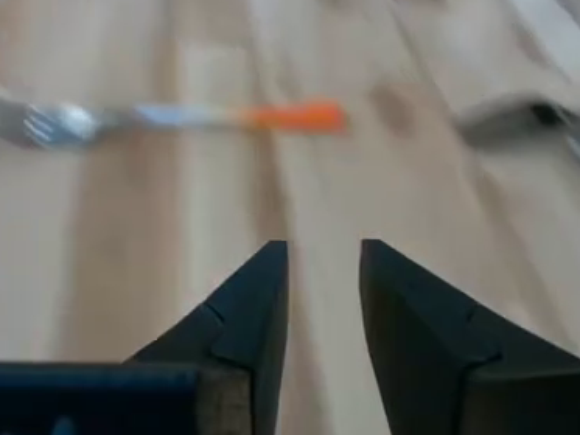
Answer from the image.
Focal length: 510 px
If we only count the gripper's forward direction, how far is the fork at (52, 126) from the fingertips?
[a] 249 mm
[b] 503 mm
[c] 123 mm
[c]
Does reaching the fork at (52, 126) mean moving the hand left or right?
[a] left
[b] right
[a]
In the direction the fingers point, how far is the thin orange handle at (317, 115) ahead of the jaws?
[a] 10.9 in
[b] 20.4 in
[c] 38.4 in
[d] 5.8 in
[d]
